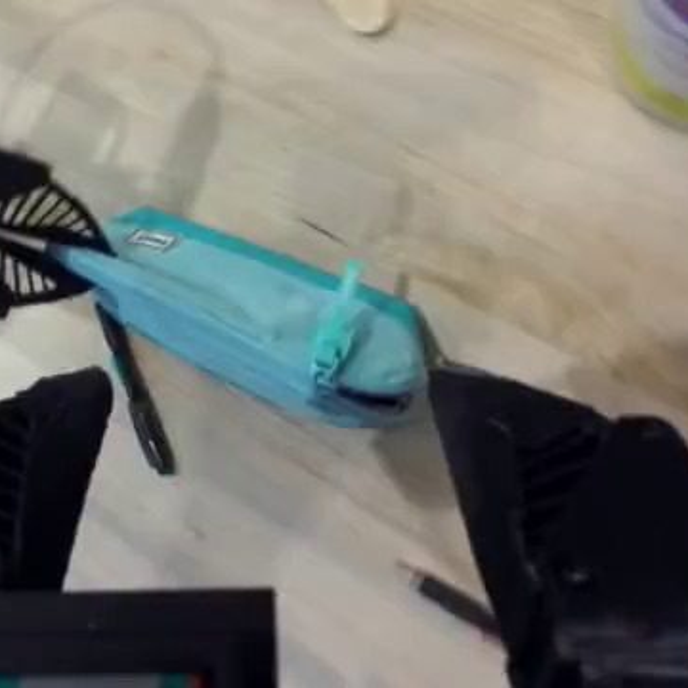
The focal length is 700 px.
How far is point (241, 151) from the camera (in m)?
0.459
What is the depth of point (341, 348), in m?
0.334
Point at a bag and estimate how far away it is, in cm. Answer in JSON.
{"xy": [279, 325], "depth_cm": 35.0}
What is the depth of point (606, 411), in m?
0.367
